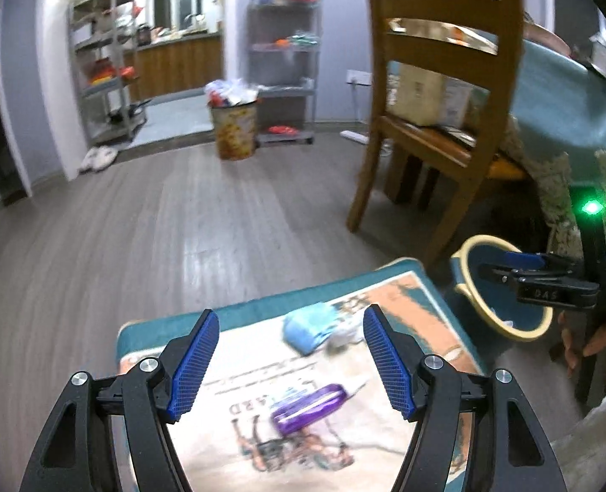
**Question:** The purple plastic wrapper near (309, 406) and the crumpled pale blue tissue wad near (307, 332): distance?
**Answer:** 0.094 m.

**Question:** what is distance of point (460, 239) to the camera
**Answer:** 0.881 m.

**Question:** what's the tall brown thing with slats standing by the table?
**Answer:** It's a wooden chair.

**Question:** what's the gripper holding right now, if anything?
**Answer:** nothing, jaws are open

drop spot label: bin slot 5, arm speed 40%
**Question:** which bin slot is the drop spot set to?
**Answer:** bin slot 5

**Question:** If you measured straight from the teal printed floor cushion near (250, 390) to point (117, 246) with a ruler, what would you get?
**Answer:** 0.770 m.

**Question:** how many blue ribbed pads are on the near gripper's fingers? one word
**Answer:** two

